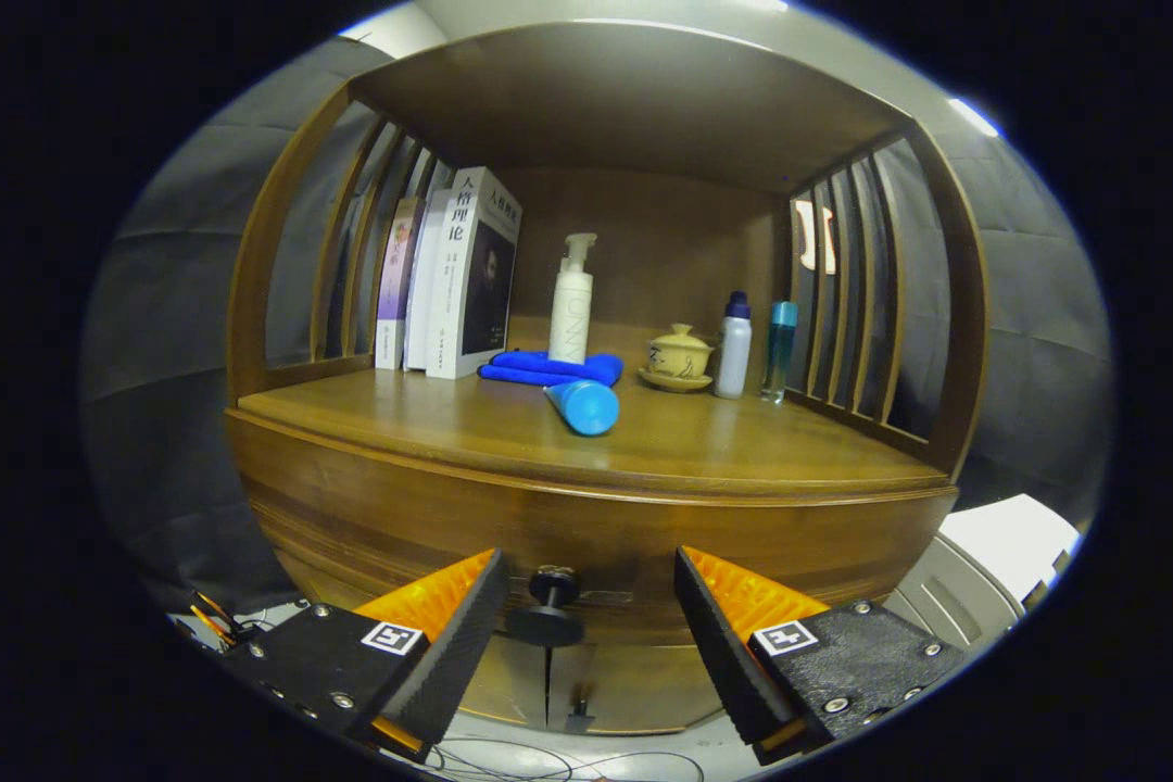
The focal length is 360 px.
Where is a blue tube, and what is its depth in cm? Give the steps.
Position in the image: (584, 406)
Endpoints: (562, 420), (610, 388)
Size in the image = √((610 − 562)² + (420 − 388)²) = 58 px
Physical size ≈ 3.5 cm
Distance from the camera = focal length × physical size / size in the image = 360 × 3.5 / 58 = 21.7 cm
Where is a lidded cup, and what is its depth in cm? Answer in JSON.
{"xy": [680, 356], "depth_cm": 36.7}
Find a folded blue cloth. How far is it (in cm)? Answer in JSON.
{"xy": [551, 368], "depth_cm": 35.4}
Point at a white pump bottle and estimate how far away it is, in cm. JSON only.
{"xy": [572, 304], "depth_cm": 37.8}
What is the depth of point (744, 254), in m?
0.44
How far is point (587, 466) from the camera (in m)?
0.16
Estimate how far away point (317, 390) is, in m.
0.24
